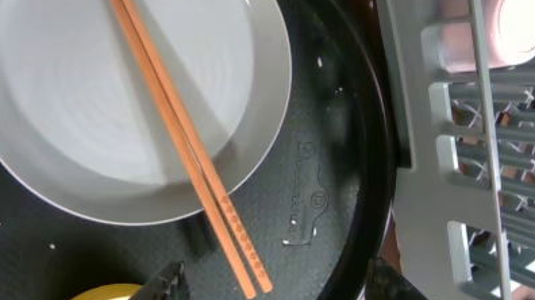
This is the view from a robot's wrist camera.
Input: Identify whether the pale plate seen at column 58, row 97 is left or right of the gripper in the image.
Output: Left, judging by the image.
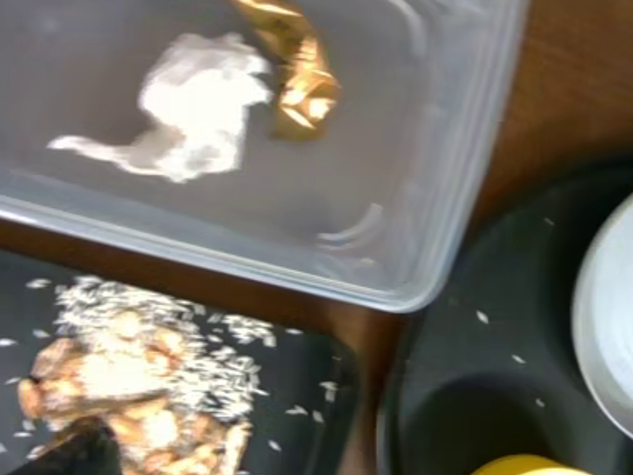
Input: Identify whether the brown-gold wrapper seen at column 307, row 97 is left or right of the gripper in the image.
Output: Left, judging by the image.
